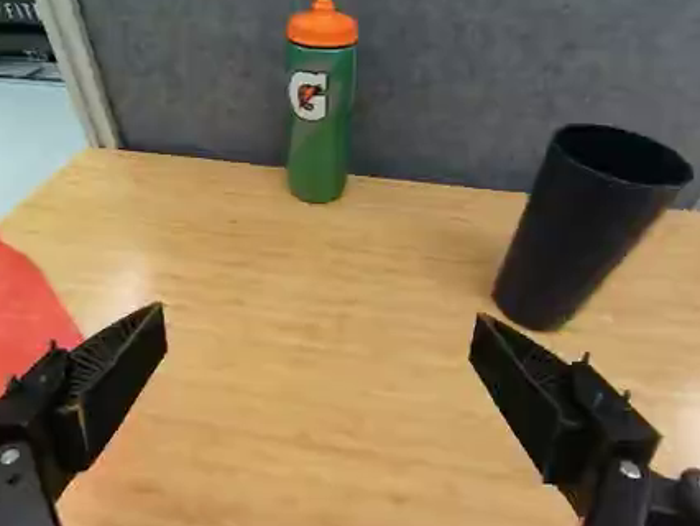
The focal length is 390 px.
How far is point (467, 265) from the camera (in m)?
0.420
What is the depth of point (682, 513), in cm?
9.6
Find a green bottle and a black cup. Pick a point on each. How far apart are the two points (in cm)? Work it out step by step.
Green bottle: pixel (321, 117), depth ≈ 41.6 cm
Black cup: pixel (582, 226), depth ≈ 27.7 cm
Offset in the image plane ≈ 21.8 cm
Depth offset = 41.6 − 27.7 = 13.9 cm
Total distance = √(offset in the image plane² + depth offset²) = √(21.8² + 13.9²) = 25.9 cm
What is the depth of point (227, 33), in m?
0.477
